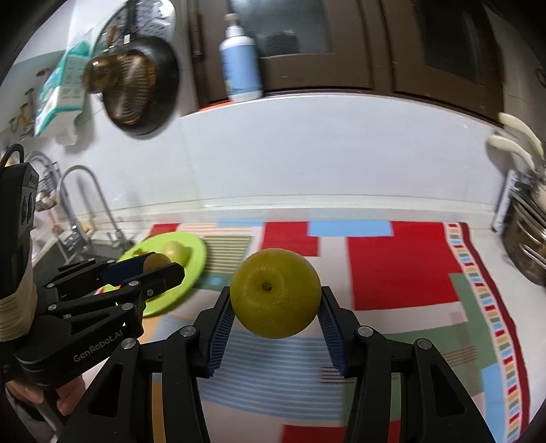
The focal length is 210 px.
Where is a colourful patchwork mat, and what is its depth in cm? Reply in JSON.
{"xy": [392, 269], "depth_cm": 29.1}
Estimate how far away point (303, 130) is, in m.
0.327
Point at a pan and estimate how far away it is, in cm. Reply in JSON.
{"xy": [140, 92], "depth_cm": 26.4}
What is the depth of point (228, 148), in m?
0.366
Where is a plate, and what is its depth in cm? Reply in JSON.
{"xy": [196, 254], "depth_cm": 35.6}
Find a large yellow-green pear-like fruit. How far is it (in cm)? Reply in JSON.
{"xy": [275, 293], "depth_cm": 9.0}
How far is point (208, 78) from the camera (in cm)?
34.1
